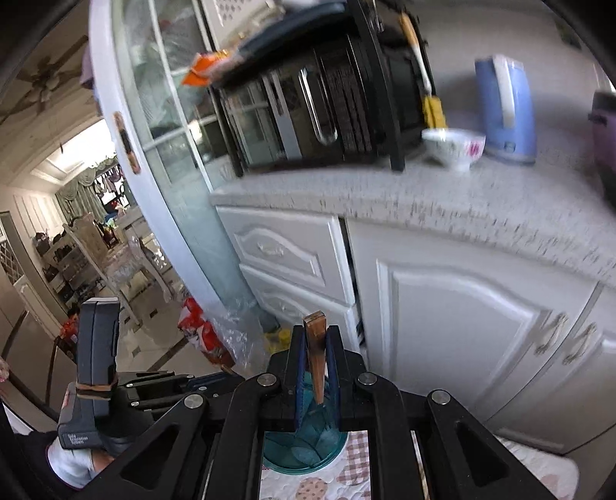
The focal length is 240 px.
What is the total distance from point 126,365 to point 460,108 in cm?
220.8

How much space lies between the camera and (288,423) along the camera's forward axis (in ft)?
0.212

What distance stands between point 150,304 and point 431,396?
226.9 cm

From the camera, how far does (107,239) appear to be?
10.801ft

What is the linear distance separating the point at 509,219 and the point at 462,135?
0.852ft

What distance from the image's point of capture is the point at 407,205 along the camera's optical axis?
0.927 ft

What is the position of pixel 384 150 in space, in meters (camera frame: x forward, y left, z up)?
(0.361, -0.128, 0.213)

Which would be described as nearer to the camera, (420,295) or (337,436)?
(337,436)

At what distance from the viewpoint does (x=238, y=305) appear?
35.27 inches

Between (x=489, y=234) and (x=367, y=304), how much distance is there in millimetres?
327

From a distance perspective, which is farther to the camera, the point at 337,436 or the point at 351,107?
the point at 351,107

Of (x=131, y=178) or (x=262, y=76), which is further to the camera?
(x=131, y=178)

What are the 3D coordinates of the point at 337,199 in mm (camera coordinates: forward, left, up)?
(359, -41, 115)

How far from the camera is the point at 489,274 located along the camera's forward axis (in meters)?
0.268

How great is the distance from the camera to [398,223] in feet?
1.016

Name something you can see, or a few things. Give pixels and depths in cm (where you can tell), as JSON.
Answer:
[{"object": "teal bowl", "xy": [300, 450], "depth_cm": 21.3}, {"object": "blue kettle", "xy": [504, 107]}, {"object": "wooden handle", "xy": [315, 357], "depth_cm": 12.3}, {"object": "black oven", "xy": [308, 103], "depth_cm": 35.9}, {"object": "white floral bowl", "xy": [454, 146], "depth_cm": 29.0}]

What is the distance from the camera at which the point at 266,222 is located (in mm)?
533

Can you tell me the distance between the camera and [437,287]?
13.79 inches
